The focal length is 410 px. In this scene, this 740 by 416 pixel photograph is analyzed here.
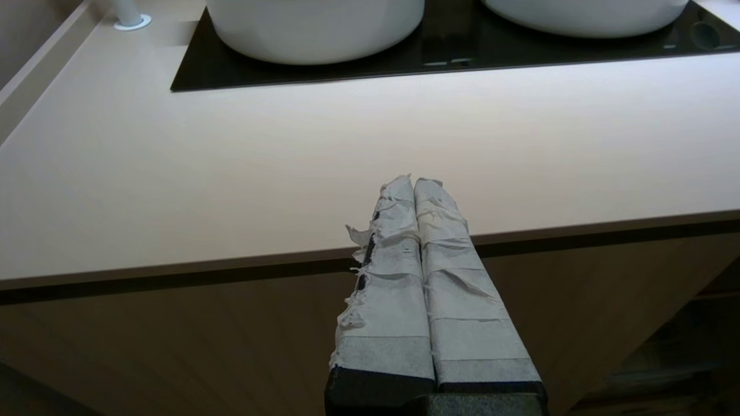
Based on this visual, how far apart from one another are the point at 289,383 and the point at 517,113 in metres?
0.458

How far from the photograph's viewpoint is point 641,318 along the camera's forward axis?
1.748ft

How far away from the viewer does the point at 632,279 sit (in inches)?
17.62

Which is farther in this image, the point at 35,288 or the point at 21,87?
the point at 21,87

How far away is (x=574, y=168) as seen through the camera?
0.414 meters

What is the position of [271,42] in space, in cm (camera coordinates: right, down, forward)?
(-12.6, -21.1, 53.4)

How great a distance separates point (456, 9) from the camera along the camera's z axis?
26.53 inches

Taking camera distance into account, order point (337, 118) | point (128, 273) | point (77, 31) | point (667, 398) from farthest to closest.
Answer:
1. point (667, 398)
2. point (77, 31)
3. point (337, 118)
4. point (128, 273)

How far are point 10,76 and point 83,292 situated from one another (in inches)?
15.63

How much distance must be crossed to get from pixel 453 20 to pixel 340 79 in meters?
0.237

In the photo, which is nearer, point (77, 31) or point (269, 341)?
point (269, 341)

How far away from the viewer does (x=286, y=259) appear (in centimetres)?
36.0

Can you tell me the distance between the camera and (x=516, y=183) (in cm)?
40.1

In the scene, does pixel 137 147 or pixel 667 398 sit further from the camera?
pixel 667 398

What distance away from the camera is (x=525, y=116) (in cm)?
47.5

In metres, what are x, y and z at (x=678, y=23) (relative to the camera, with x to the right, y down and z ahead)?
(0.468, -0.280, 0.619)

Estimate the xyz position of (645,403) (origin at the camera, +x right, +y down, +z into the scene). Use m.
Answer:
(0.694, 0.493, 1.005)

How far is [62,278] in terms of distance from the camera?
0.356m

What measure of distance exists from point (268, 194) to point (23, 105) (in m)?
0.365

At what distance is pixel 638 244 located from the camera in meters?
0.396

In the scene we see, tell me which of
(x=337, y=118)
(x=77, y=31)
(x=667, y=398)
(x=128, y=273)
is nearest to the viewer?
(x=128, y=273)

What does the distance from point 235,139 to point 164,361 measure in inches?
10.57

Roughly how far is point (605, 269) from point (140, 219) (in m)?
0.468
